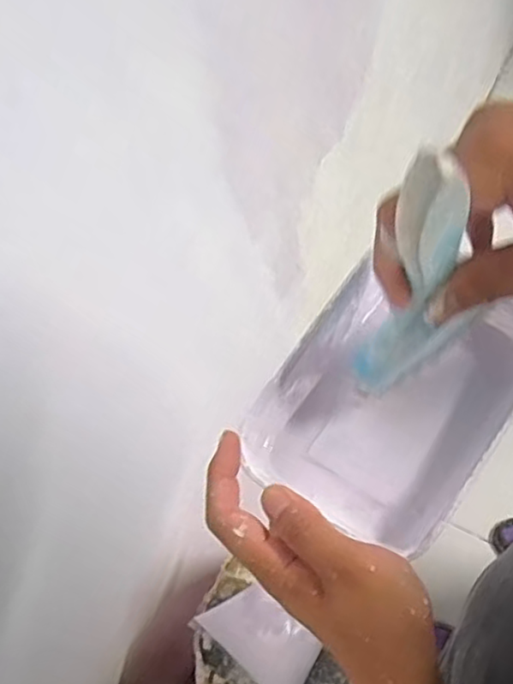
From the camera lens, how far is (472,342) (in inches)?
15.32

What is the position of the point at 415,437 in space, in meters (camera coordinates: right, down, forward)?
(0.092, 0.055, 0.379)

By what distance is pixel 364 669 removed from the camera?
293 millimetres

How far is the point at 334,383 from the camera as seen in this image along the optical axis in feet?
1.297

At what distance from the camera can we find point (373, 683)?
290 mm

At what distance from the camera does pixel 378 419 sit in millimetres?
386

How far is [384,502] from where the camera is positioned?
0.361m

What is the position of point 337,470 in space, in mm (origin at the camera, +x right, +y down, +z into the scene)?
(45, 73, 372)

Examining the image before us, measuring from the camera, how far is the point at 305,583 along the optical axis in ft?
0.999

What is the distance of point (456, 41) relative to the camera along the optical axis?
188.0cm

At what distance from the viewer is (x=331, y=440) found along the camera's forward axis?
1.251ft

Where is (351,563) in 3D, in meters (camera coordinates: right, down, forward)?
(0.044, 0.103, 0.298)
